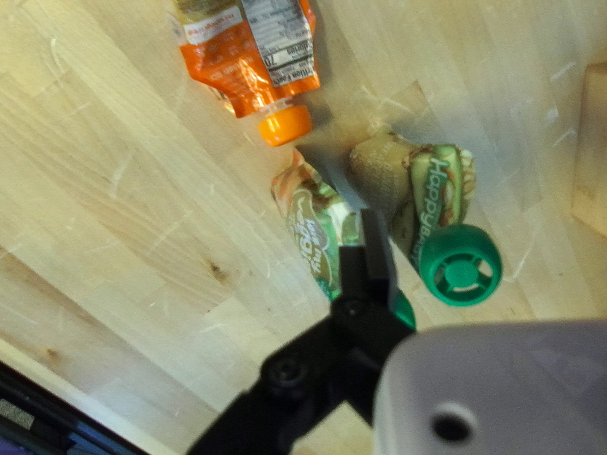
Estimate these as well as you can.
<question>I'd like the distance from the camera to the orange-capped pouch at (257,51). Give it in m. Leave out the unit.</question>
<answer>0.264</answer>
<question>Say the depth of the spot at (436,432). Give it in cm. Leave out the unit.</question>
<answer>7.1</answer>
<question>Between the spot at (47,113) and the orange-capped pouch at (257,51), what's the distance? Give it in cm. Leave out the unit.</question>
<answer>12.7</answer>
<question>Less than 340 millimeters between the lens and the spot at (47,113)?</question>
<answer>Yes</answer>
